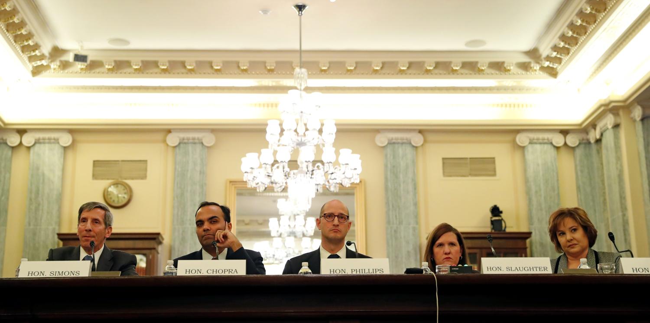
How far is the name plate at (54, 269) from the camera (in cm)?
323.2
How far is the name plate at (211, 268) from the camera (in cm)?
318.0
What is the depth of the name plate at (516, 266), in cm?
328.1
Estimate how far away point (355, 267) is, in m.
3.180
